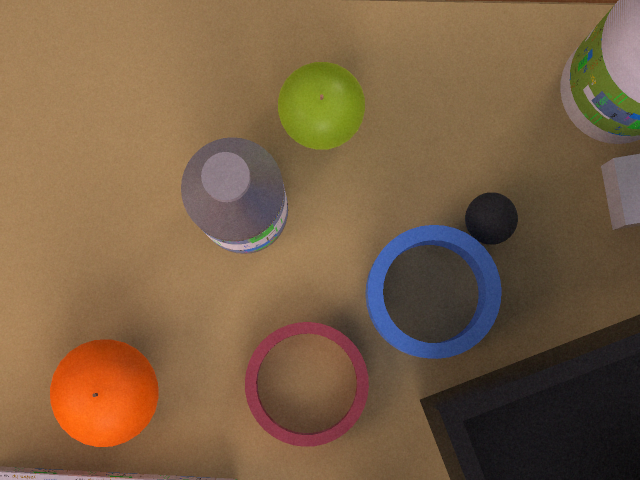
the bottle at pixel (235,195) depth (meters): 0.84
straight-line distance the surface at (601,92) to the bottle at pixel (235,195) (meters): 0.28
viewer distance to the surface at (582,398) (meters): 1.04
